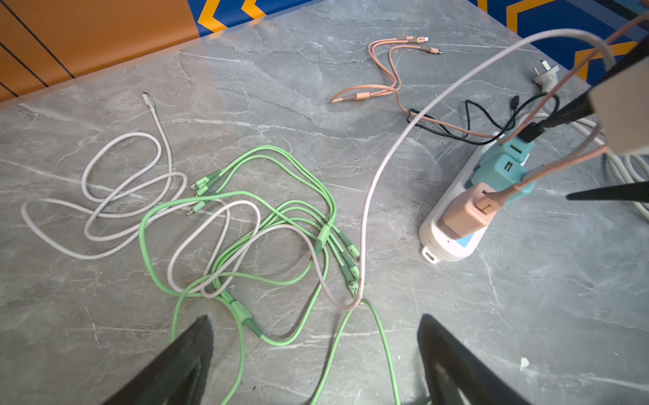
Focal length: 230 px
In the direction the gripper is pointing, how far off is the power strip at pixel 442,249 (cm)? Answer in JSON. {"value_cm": 12.9}
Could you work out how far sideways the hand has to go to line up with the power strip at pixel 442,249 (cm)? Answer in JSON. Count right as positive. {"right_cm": 13.3}
